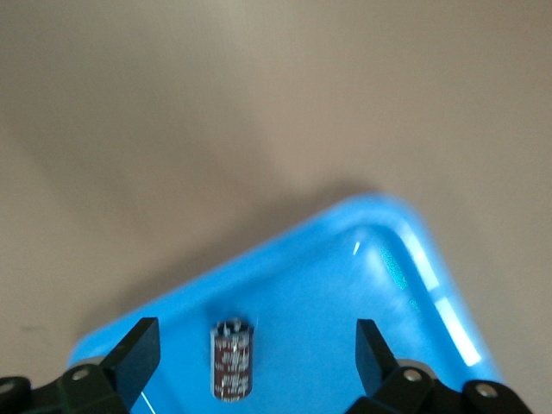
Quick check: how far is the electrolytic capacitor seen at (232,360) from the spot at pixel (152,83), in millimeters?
The distance is about 198 millimeters.
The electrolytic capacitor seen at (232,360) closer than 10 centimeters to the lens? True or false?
false
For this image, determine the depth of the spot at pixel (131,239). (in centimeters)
Roughly 24.7 centimeters.
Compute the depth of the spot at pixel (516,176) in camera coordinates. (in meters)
I'd estimate 0.227 meters.
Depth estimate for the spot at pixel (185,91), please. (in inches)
Maybe 9.2 inches.
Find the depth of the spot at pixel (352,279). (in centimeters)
Looks like 23.3 centimeters.
